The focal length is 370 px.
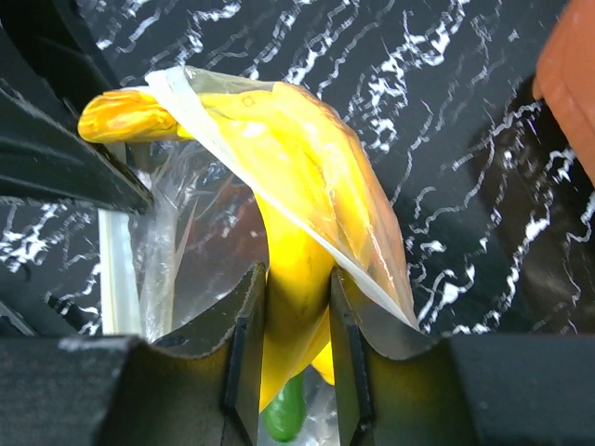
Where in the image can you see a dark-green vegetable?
(286, 413)

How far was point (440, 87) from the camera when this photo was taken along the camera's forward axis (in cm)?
42.6

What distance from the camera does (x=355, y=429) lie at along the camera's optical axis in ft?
0.23

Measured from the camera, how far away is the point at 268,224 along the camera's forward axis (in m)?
0.13

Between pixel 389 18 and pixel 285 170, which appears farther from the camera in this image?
pixel 389 18

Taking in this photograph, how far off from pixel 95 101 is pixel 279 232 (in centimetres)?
8.5

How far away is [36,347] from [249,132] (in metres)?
0.10

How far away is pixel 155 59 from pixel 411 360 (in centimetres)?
56.0

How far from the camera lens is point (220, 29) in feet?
1.63

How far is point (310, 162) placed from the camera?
5.34 inches

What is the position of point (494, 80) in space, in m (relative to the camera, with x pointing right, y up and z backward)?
(0.225, 0.171, -0.420)

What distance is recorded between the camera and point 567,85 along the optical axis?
0.34 meters

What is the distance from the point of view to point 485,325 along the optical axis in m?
0.34

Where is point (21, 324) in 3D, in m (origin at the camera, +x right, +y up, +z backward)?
(-0.309, -0.108, -0.399)

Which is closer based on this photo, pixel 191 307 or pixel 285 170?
pixel 285 170

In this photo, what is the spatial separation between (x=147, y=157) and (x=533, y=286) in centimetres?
35.5

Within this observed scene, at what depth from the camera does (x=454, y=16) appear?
455mm

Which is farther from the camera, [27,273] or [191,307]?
[27,273]
